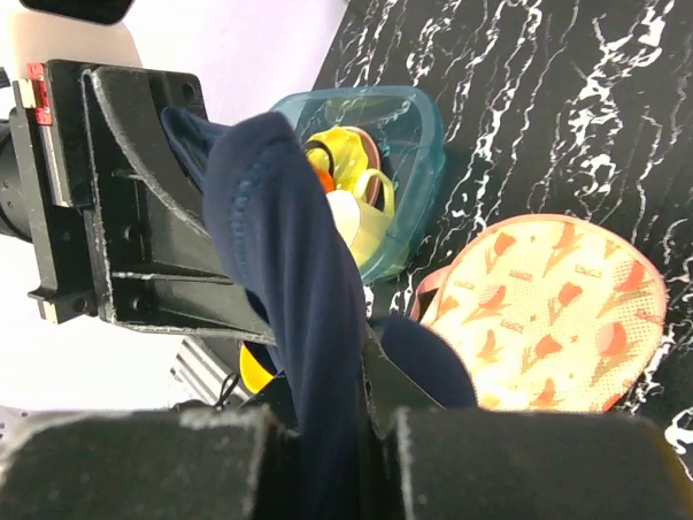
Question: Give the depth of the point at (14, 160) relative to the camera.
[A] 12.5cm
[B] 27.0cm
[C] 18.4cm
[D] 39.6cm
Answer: C

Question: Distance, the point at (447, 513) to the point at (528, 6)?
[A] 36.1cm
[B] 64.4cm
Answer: B

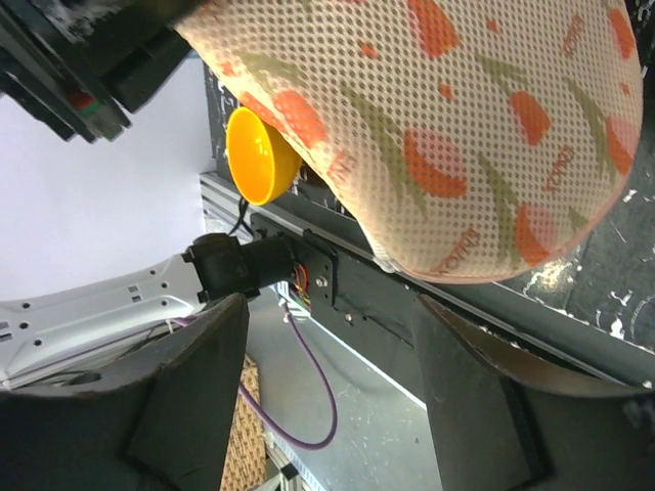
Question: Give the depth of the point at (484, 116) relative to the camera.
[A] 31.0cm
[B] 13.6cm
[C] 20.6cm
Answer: B

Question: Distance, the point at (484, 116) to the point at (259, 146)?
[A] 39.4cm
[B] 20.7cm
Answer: A

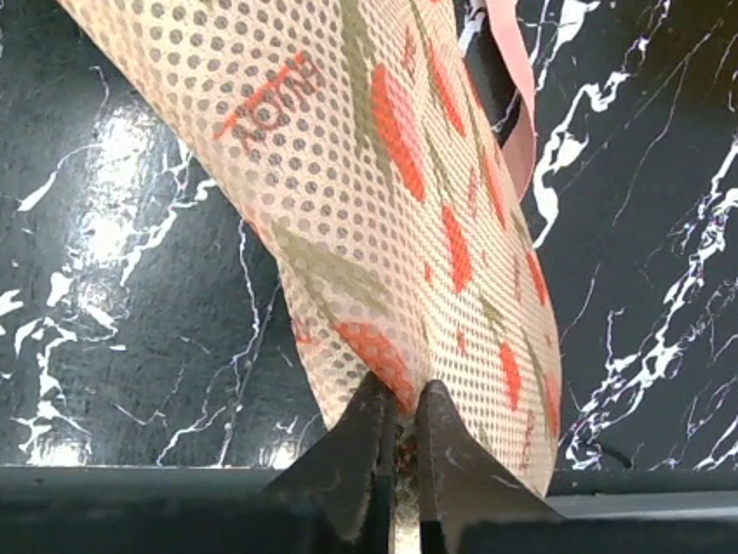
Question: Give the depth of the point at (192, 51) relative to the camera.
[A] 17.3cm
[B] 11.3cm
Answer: B

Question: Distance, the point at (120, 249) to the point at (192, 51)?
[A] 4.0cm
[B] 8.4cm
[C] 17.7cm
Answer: C

